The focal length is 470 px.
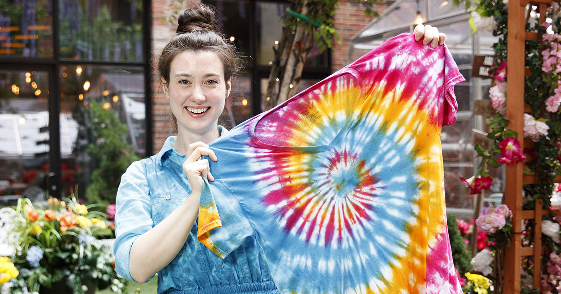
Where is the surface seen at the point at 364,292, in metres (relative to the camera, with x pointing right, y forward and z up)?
(0.27, 1.49, -0.46)

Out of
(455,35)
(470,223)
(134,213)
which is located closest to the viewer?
(134,213)

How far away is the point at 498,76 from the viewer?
2.74 meters

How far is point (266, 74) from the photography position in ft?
19.9

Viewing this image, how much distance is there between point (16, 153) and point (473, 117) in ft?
16.0

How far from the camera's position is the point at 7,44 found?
5078mm

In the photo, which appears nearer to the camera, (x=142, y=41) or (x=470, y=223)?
(x=470, y=223)

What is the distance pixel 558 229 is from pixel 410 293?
5.78ft

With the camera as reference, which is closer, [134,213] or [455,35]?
[134,213]

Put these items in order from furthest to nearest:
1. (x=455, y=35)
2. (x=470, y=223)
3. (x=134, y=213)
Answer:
1. (x=455, y=35)
2. (x=470, y=223)
3. (x=134, y=213)

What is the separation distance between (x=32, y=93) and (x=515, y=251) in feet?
16.2

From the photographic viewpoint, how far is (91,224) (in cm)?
343

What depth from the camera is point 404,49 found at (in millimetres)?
1564

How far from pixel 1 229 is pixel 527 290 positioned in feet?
11.1

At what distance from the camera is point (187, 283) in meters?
1.45

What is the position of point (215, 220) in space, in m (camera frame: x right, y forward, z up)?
(-0.19, 1.37, -0.21)

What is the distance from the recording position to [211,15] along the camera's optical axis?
5.68 ft

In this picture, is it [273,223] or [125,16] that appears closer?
[273,223]

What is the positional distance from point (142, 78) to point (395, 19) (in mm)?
2981

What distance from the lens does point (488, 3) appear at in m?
2.79

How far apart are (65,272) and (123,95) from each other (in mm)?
2733

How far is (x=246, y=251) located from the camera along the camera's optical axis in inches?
59.0

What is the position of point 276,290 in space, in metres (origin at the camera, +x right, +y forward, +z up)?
(-0.01, 1.51, -0.46)
